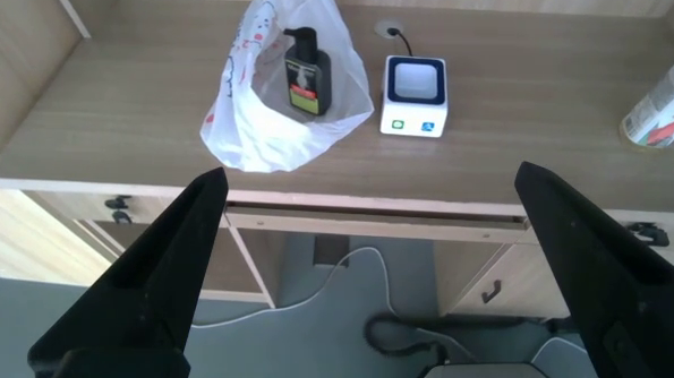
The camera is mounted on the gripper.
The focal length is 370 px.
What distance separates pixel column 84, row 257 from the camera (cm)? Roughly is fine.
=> Approximately 89 cm.
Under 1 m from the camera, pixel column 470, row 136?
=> yes
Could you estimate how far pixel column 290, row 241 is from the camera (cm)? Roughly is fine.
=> Roughly 125 cm from the viewpoint.
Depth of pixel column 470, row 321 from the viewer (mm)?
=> 1112 mm from the camera.
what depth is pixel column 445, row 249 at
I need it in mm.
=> It's about 1085 mm away.
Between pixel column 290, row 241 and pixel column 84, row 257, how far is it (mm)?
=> Around 576 mm, point to point.
